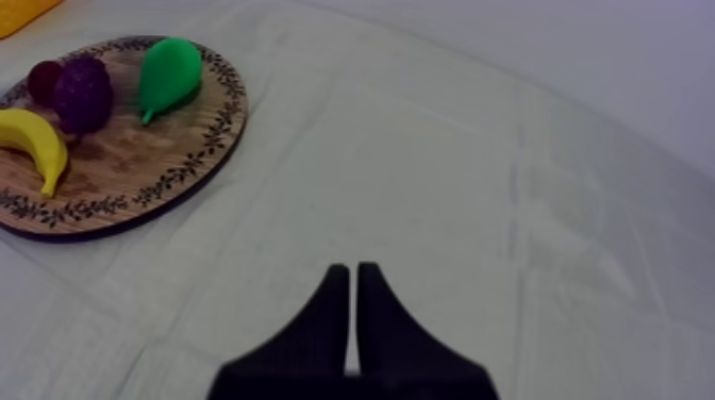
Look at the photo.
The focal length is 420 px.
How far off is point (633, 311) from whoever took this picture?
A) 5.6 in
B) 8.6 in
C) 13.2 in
C
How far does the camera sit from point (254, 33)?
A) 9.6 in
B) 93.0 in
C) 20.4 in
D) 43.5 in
C
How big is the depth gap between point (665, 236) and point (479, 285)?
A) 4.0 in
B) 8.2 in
A
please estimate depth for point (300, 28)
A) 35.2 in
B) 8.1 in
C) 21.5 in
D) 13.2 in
C
